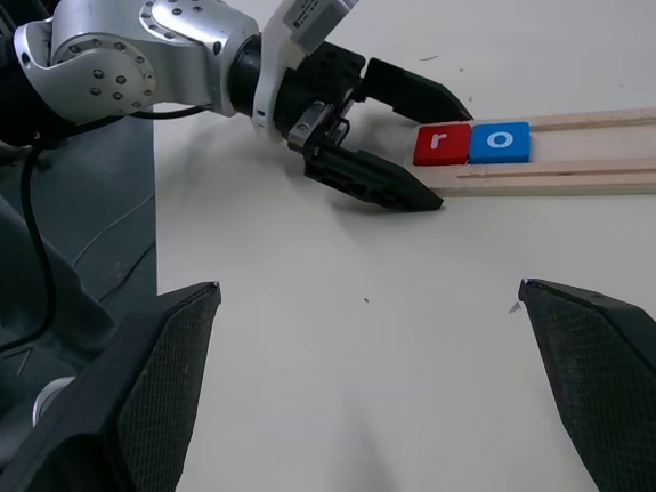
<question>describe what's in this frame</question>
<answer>A robot arm with a black two-finger gripper is at the end of a wooden rail holder with a red letter tile and a blue letter tile on a white table, with the camera's own gripper fingers in the foreground.</answer>
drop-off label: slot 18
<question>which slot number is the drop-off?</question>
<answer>Slot 18</answer>
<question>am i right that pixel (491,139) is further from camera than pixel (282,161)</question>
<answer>no</answer>
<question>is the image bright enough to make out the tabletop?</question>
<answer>Yes, the tabletop is well lit.</answer>
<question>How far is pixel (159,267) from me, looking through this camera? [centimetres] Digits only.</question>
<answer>29.2</answer>
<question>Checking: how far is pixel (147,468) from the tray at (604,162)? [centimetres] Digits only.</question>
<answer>25.7</answer>
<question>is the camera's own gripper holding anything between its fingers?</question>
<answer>No, it's empty.</answer>
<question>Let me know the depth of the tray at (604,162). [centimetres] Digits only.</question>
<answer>23.8</answer>
